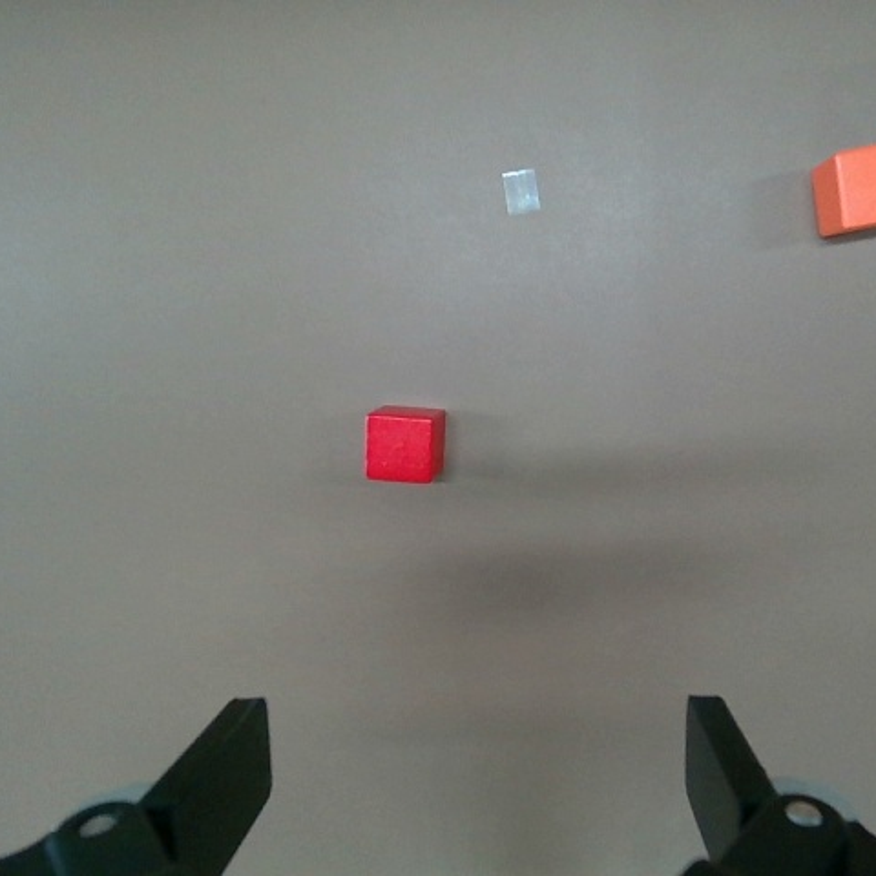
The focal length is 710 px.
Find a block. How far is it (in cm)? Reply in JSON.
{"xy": [865, 187], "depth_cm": 47.0}
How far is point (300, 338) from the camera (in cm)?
55.1
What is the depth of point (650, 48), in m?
0.499
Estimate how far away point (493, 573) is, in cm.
57.3
